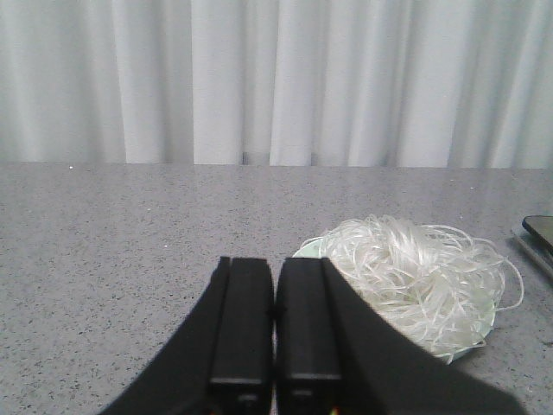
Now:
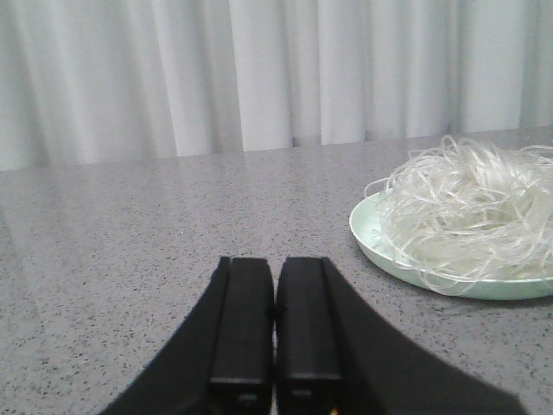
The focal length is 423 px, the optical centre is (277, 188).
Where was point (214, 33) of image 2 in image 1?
[174, 45]
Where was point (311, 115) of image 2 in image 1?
[263, 134]
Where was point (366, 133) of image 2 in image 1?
[312, 156]
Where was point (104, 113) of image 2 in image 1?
[52, 111]
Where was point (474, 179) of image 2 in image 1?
[390, 257]
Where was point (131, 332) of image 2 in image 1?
[77, 383]
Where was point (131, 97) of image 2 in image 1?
[83, 97]
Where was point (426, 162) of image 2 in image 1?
[355, 231]
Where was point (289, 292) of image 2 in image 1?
on the gripper
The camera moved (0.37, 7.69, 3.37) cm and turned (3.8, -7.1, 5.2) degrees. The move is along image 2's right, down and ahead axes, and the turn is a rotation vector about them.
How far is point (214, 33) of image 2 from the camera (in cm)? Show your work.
Match in image 1: (174, 45)
Lens distortion: small
With the camera's turn undone = (174, 45) rotated by (-3.8, 7.1, -5.2) degrees = (219, 86)
Disparity in y = 86 - 33 = 53 px
Pixels from centre = 86 - 188 = -102 px
Depth = (focal length * move down - pixels from centre * move ahead) / disparity = (423 * 7.69 - (-102) * 3.37) / 53 = (3252.87 - (-343.74)) / 53 = 3596.61 / 53 = 67.9 cm
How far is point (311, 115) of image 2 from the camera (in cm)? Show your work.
Match in image 1: (263, 134)
Lens distortion: small
With the camera's turn undone = (263, 134) rotated by (-3.8, 7.1, -5.2) degrees = (312, 161)
Disparity in y = 161 - 115 = 46 px
Pixels from centre = 161 - 188 = -27 px
Depth = (focal length * move down - pixels from centre * move ahead) / disparity = (423 * 7.69 - (-27) * 3.37) / 46 = (3252.87 - (-90.99)) / 46 = 3343.86 / 46 = 72.7 cm
